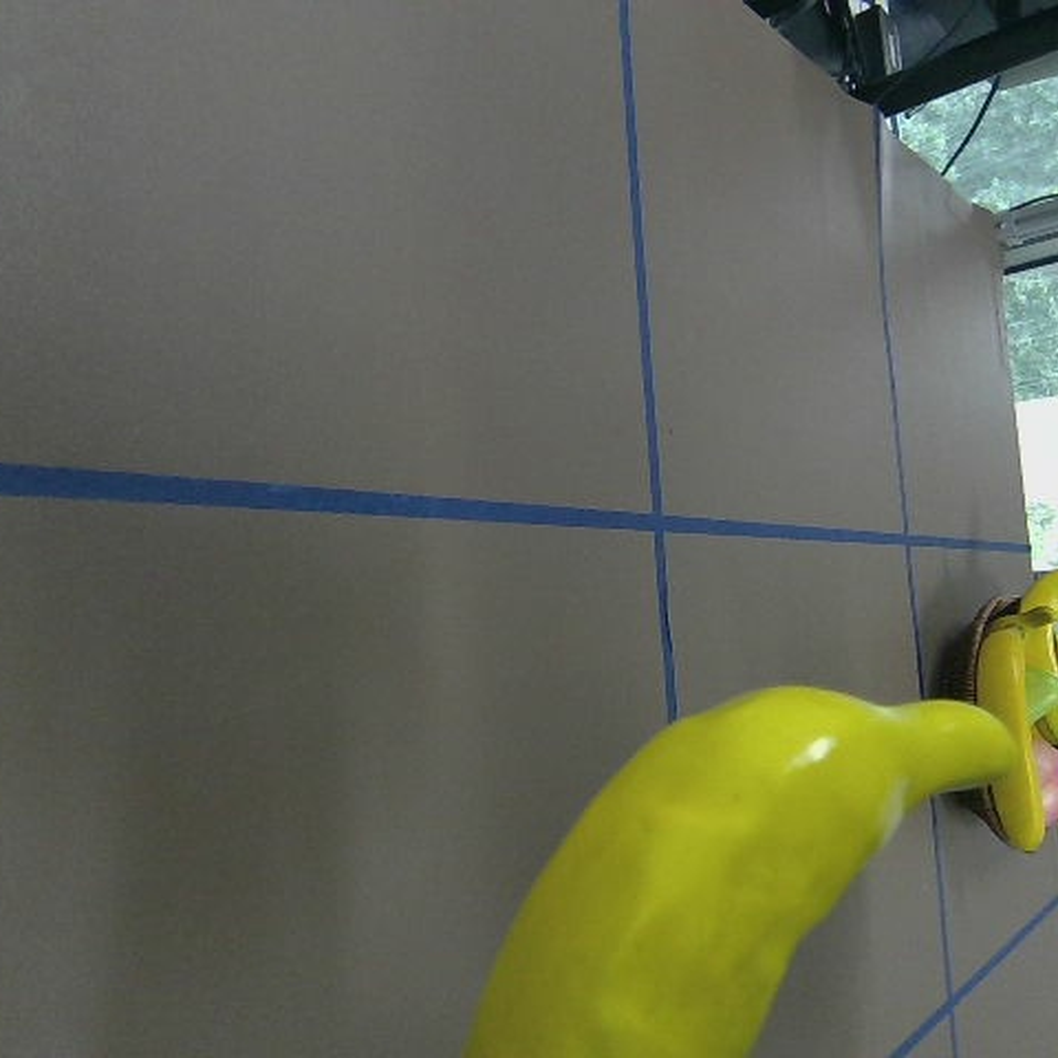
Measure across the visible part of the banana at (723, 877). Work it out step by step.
True span ≈ 3.9 cm
Edge pixels: (616, 776), (796, 946)
Span in the image = sqrt((796 - 616)^2 + (946 - 776)^2) = 248 px
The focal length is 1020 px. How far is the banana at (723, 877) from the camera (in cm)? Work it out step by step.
Distance = focal length * true span / span in the image = 1020 * 3.9 / 248 = 16.0 cm
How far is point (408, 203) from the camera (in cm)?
46.7
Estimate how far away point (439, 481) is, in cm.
46.5
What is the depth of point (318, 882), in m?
0.392
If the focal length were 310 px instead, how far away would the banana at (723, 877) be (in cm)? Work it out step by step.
Distance = focal length * true span / span in the image = 310 * 3.9 / 248 = 4.9 cm
